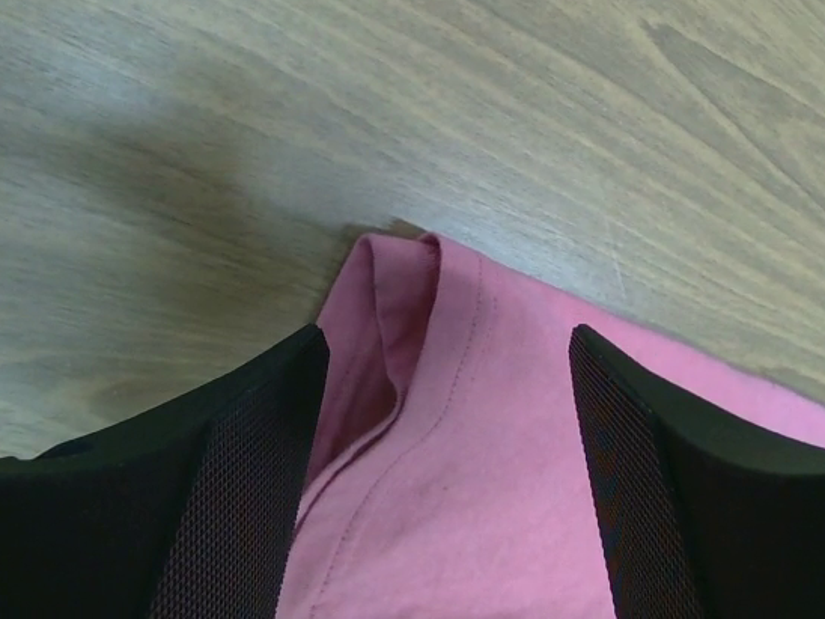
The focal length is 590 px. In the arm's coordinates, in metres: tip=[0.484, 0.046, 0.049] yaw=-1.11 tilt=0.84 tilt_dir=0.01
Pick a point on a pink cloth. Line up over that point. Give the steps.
Pink cloth: pixel (446, 505)
Going straight down, the gripper lands at: (406, 307)
Offset right in the image ≈ 0.014 m
Offset up in the image ≈ -0.069 m
Image right, in the arm's axes = (cos(yaw), sin(yaw)) = (cos(-1.11), sin(-1.11)) = (0.445, -0.896)
Image up, in the arm's axes = (-sin(yaw), cos(yaw)) = (0.896, 0.445)
Move = offset right × image right + offset up × image up = 0.014 × (0.445, -0.896) + (-0.069) × (0.896, 0.445) = (-0.056, -0.043) m
New position = tip + move = (0.484, 0.046) + (-0.056, -0.043) = (0.428, 0.003) m
Distance to move = √((-0.056)² + (-0.043)²) = 0.071 m
Already lined up (within 0.02 m)? 0.071 ≥ 0.02, so no
